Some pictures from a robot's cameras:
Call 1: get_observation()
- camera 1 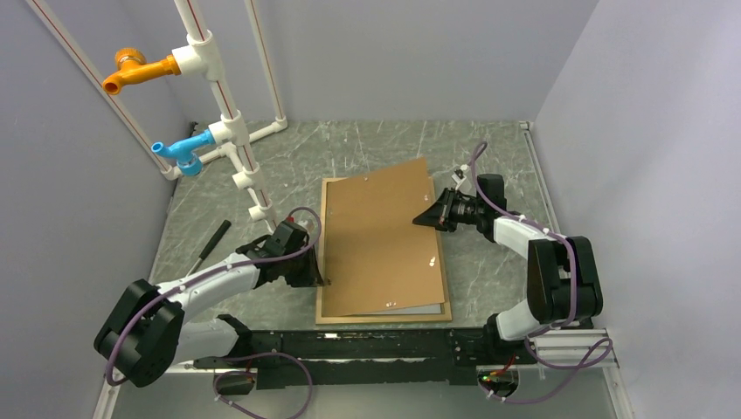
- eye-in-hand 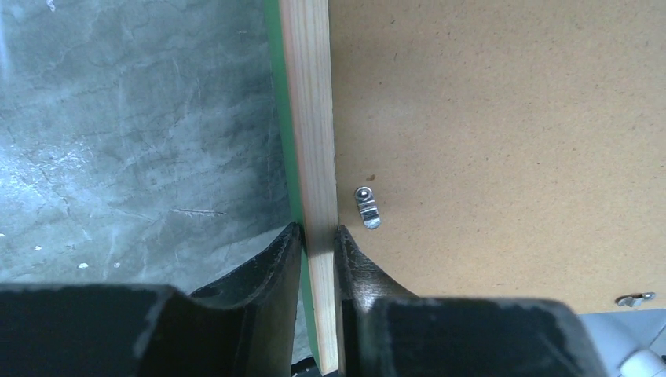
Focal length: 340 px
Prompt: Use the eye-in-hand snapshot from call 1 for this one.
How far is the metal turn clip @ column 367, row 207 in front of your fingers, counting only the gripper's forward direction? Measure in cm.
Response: 2.2 centimetres.

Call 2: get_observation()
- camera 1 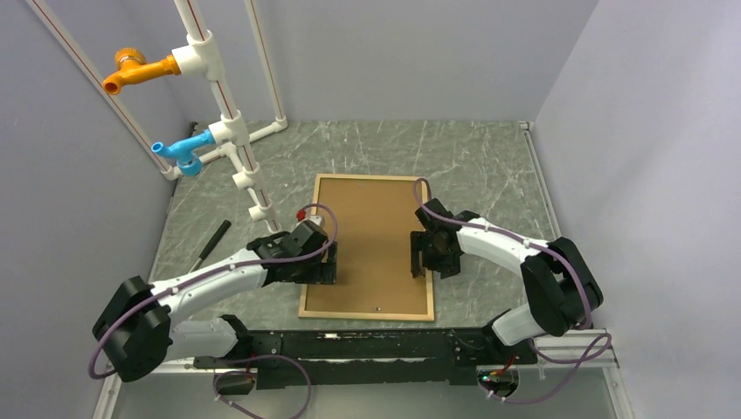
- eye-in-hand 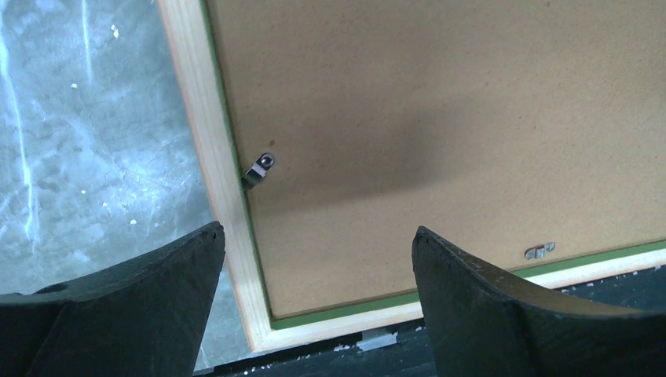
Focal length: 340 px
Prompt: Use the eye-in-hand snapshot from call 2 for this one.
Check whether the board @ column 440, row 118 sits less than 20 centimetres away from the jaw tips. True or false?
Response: True.

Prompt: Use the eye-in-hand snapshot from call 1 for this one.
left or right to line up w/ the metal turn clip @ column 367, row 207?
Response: Right.

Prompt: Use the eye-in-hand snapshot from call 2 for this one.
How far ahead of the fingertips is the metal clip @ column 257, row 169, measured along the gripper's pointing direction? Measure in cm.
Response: 3.4 centimetres.

